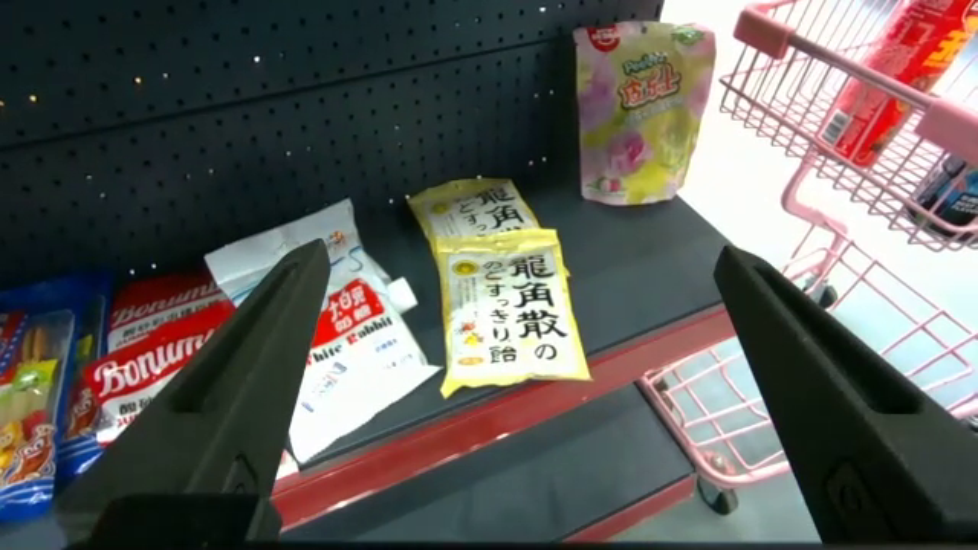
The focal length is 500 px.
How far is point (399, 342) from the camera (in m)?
0.458
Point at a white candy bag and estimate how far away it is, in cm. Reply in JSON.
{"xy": [344, 330], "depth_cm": 45.4}
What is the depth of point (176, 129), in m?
0.473
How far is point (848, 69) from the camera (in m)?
0.441
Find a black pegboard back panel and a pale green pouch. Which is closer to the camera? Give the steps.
Black pegboard back panel: pixel (275, 106), depth ≈ 49.7 cm
Pale green pouch: pixel (642, 113), depth ≈ 58.0 cm
Depths: 49.7 < 58.0
Closer to the camera: black pegboard back panel
